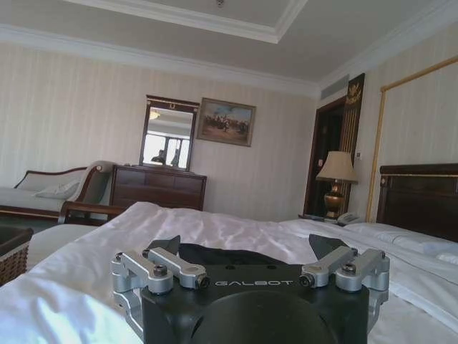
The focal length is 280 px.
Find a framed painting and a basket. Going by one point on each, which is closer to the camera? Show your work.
Framed painting: pixel (226, 122), depth ~ 411.2 cm
Basket: pixel (15, 239), depth ~ 78.1 cm
Comparison: 78.1 < 411.2
Closer: basket
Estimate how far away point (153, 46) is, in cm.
373.6
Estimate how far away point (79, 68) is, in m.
3.798
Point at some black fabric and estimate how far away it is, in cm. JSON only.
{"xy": [195, 254], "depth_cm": 90.4}
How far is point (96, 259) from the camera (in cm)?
77.0
